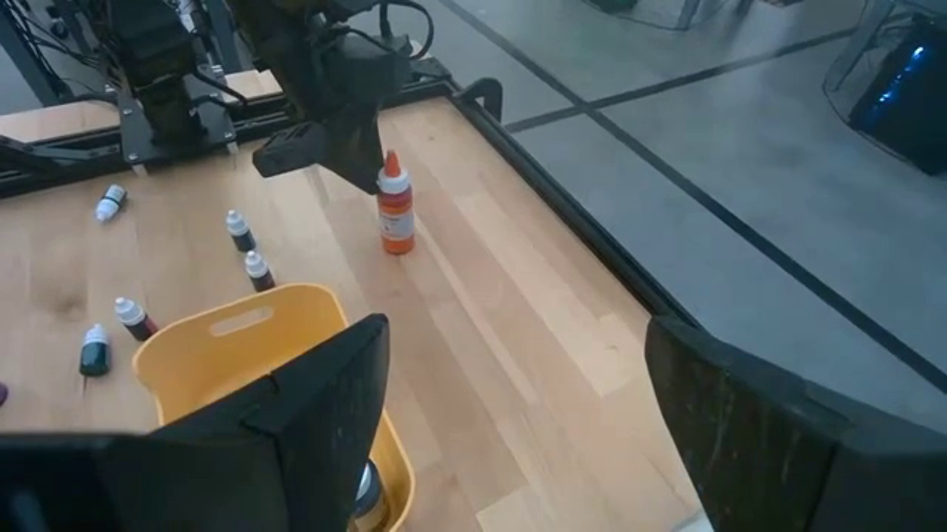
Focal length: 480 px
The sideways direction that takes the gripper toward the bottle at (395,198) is left.
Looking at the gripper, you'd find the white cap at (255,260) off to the left in this shot.
